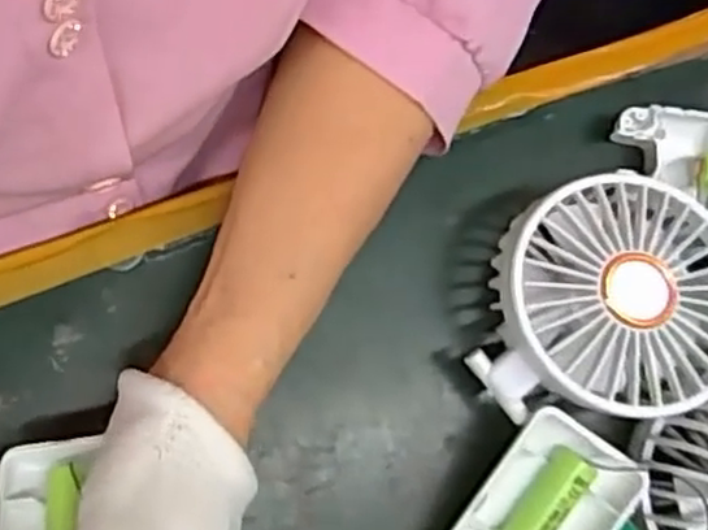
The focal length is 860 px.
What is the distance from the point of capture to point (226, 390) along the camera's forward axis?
0.288 m

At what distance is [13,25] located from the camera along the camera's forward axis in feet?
0.724

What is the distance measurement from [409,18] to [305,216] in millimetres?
84

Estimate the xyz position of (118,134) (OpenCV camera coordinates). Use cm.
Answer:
(-8.0, -4.4, 28.1)

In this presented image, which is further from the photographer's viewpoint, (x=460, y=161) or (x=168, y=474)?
(x=460, y=161)

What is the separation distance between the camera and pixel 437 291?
1.280 ft

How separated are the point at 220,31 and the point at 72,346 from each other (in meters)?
0.154

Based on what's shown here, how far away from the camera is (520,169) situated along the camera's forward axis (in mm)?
390

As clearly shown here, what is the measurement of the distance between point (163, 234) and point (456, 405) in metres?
0.139

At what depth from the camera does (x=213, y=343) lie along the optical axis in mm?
290

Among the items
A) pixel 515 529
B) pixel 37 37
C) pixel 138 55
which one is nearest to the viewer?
pixel 37 37

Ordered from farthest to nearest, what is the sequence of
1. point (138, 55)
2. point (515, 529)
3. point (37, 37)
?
point (515, 529)
point (138, 55)
point (37, 37)

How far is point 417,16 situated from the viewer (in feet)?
1.042

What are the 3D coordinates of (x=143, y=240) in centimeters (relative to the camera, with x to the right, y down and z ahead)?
(-8.8, -1.0, 35.2)

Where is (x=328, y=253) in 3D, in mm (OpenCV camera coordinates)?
(-11, -5, 309)

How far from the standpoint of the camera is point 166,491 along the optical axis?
0.854ft

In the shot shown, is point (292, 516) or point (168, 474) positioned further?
point (292, 516)

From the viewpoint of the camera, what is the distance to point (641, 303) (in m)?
0.345

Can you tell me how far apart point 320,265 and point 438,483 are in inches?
4.42

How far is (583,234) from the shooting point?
0.354 metres

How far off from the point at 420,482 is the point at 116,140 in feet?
0.600

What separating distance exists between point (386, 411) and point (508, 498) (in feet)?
0.173
